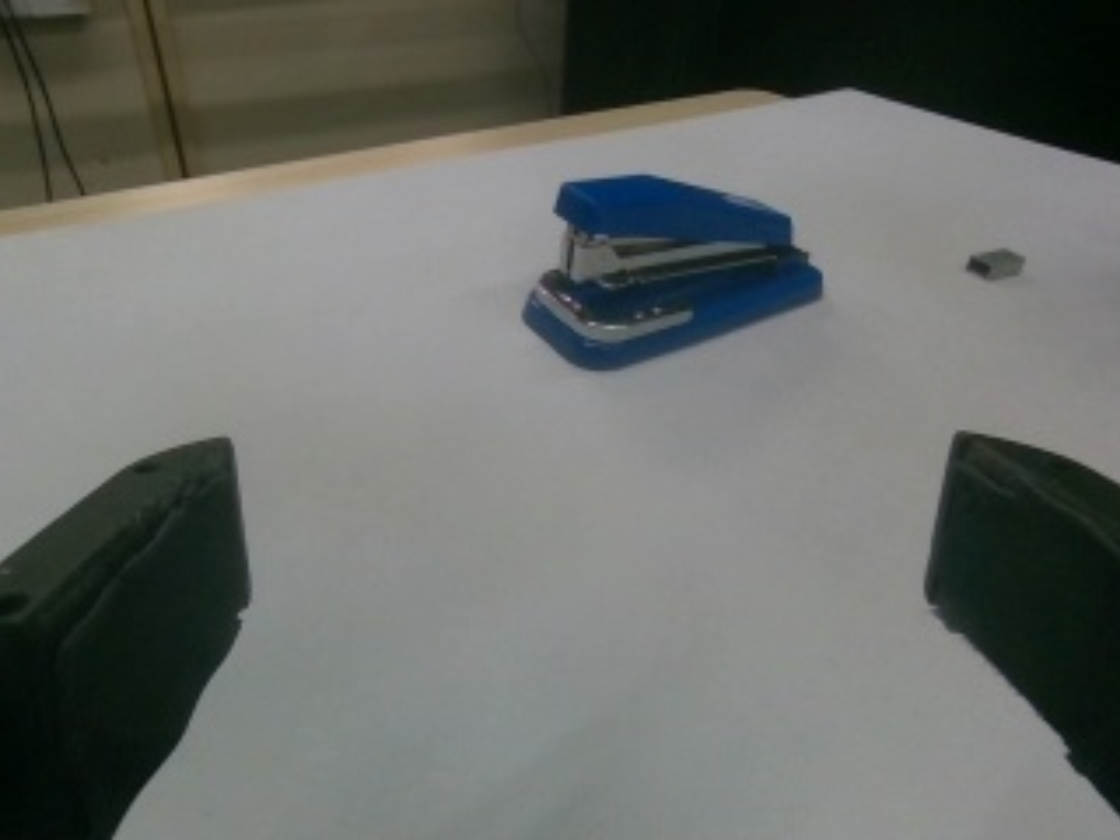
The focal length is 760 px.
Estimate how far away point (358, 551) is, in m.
0.214
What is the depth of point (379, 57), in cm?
155.2
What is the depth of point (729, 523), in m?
0.228
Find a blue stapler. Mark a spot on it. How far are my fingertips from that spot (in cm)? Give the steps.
Where the fingertips would meet: at (576, 470), depth ~ 11.4 cm
Blue stapler: at (684, 264), depth ~ 30.6 cm
Forward = object depth - fingertip depth = 30.6 - 11.4 = 19.2 cm
Right of the fingertips ~ 6.0 cm
Down from the fingertips ~ -7.1 cm
Straight-line distance = sqrt(forward**2 + right**2 + down**2) = sqrt(19.2**2 + 6.0**2 + (-7.1)**2) = 21.3 cm
